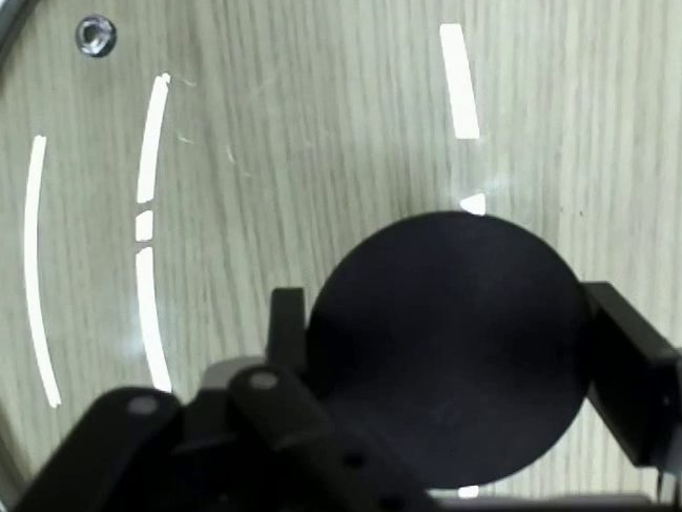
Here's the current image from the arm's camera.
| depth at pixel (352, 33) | 0.21 metres. |
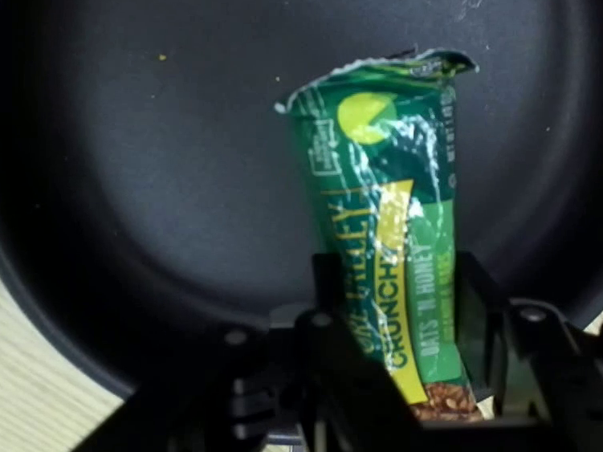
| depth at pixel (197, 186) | 0.26 metres. |
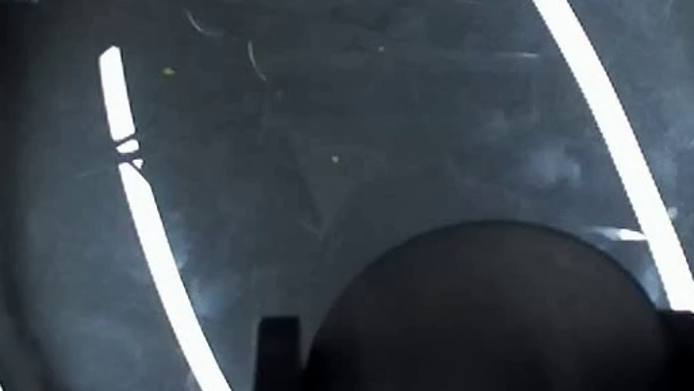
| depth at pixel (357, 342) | 0.15 metres. |
